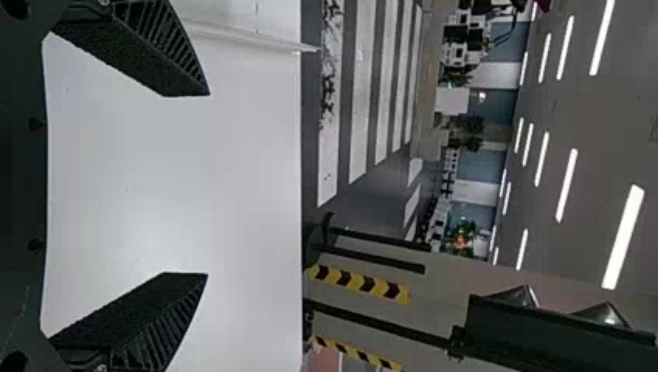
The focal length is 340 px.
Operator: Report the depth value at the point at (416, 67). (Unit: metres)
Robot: 5.930 m.
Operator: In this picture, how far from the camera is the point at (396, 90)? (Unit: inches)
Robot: 184.6 in.
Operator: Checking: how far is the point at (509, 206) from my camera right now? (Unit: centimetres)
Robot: 1084.2 cm.
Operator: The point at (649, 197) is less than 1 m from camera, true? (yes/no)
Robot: No.
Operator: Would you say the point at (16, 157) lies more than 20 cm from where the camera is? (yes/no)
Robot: No.
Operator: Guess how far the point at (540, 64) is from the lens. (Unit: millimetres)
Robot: 9512 mm.
